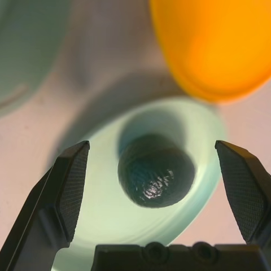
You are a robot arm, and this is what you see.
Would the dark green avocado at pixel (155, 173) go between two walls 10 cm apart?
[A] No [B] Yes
[B] Yes
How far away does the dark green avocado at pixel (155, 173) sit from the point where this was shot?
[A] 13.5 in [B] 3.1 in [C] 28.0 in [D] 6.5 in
[D] 6.5 in
